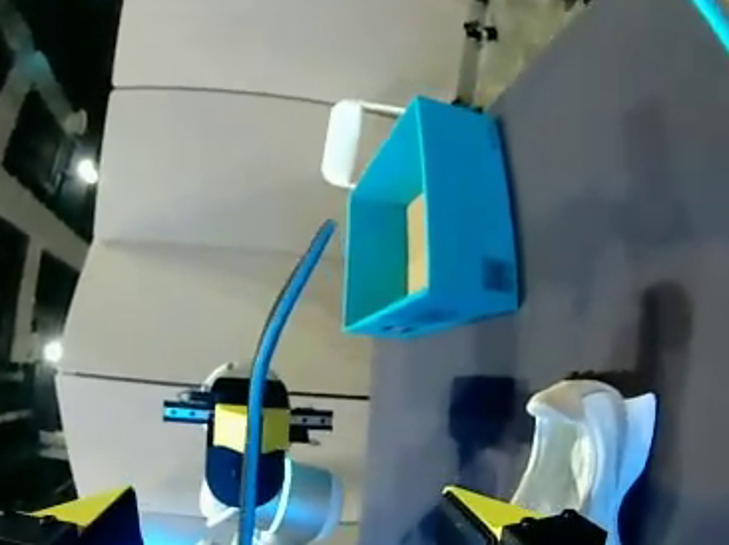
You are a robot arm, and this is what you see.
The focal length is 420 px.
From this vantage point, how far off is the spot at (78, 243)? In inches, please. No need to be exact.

200 in

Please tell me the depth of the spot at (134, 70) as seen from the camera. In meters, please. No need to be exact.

1.72 m

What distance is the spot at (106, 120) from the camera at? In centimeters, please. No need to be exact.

173 cm

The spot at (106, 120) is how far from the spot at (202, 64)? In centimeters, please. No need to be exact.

56 cm

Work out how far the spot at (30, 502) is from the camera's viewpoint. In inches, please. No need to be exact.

167 in

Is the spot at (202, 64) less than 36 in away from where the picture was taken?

no

